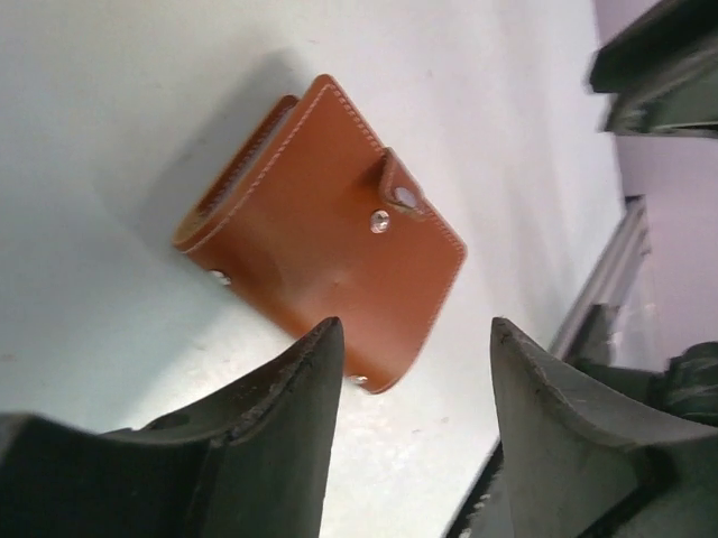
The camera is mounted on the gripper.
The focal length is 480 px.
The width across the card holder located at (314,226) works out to 10.3 cm.
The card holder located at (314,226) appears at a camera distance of 16.4 cm.
